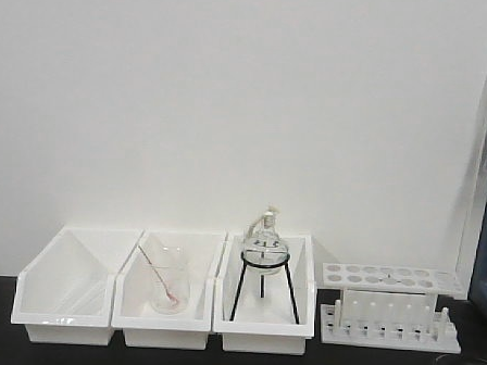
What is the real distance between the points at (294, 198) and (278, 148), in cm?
9.6
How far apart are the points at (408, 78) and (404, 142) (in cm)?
10.3
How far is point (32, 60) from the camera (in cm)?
90.8
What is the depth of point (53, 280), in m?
0.951
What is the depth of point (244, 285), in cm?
101.6
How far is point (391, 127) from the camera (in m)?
0.897
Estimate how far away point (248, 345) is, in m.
0.845
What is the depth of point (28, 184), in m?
1.002
